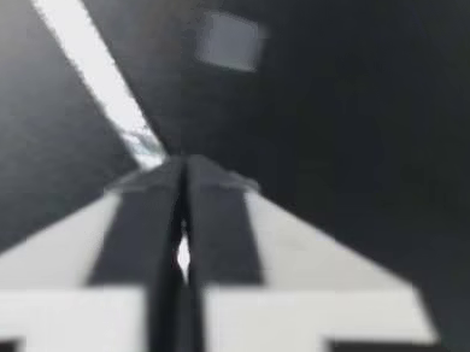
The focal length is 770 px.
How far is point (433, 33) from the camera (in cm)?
28.6
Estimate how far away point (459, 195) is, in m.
0.29
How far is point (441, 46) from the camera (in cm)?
28.7
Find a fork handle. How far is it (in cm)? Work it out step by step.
Location: (66, 5)
Edge pixels: (54, 39), (91, 18)
Size in the image = √((91 − 54)² + (39 − 18)²) = 43 px
Physical size ≈ 1.6 cm
Depth = focal length × physical size / size in the image = 770 × 1.6 / 43 = 28.7 cm
